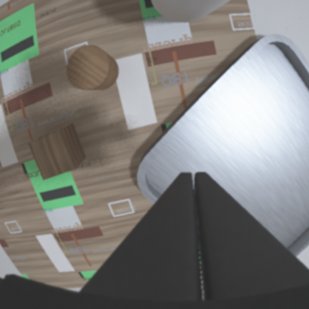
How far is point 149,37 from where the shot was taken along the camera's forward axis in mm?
168

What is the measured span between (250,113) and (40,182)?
22.5cm

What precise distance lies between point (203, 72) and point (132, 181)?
121 millimetres

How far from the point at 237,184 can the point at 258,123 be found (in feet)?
0.22

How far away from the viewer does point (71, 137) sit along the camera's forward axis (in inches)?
6.96

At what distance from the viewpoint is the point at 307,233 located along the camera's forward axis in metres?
0.22

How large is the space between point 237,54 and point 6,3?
0.25m

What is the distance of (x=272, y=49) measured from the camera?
0.17 meters

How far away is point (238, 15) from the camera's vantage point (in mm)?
159

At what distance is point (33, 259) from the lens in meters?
0.24

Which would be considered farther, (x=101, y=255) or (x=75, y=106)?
(x=101, y=255)

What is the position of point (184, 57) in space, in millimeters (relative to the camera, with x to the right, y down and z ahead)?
(24, -85, 173)

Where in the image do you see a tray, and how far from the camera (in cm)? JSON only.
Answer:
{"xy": [263, 143], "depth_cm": 19.2}

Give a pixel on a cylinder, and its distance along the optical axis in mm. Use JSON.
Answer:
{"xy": [92, 69], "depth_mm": 136}

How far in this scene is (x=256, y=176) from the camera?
0.663 ft

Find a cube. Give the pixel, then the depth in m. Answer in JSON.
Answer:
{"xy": [58, 152], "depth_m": 0.162}

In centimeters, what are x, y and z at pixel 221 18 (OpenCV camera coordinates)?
(5.7, -12.5, 16.1)

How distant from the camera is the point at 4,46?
16.5 centimetres
